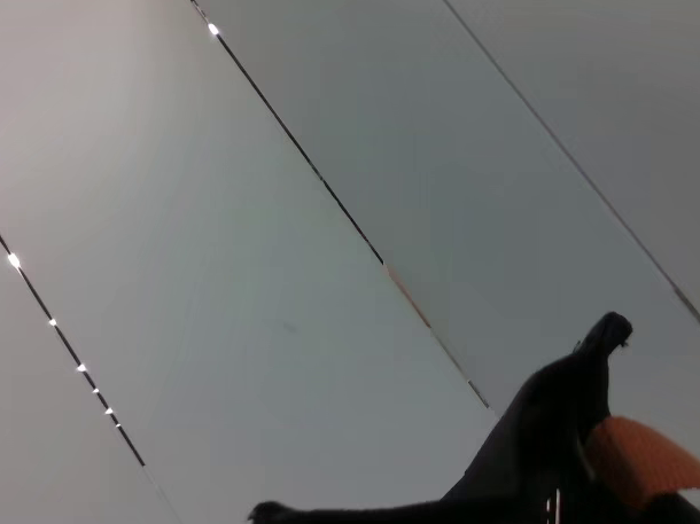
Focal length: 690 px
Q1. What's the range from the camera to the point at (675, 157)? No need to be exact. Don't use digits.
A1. fifty-seven centimetres

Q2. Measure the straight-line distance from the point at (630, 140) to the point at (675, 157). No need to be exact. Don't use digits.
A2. four centimetres

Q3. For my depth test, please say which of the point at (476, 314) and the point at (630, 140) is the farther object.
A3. the point at (476, 314)

